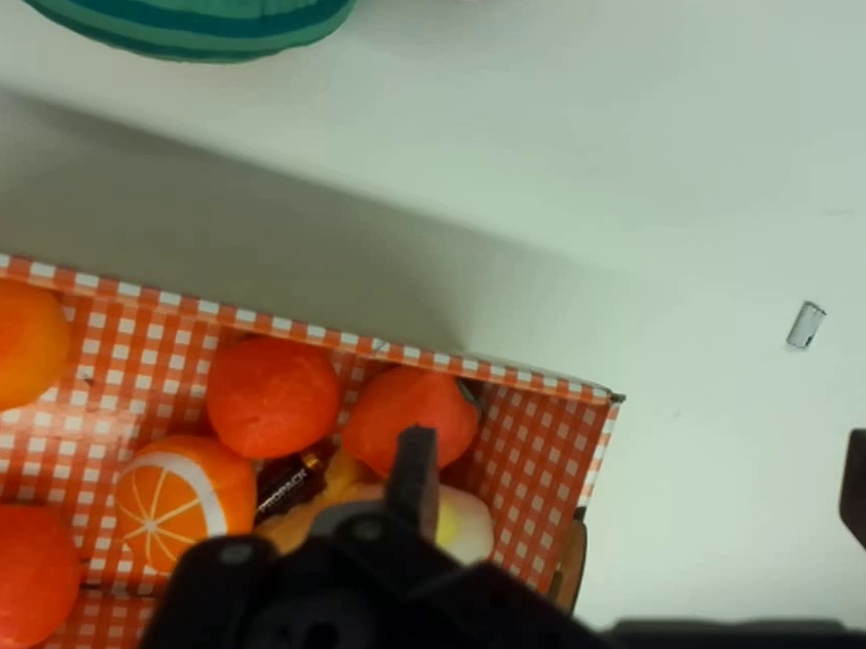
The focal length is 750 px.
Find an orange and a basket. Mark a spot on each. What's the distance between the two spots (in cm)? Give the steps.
Orange: at (185, 486), depth ≈ 28.1 cm
Basket: at (39, 453), depth ≈ 29.7 cm
Offset in the image plane ≈ 6.4 cm
Depth offset = 29.7 − 28.1 = 1.6 cm
Straight-line distance = √(offset in the image plane² + depth offset²) = √(6.4² + 1.6²) = 6.6 cm
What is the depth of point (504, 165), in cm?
34.1
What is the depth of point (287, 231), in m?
0.315
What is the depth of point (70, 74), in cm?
27.2
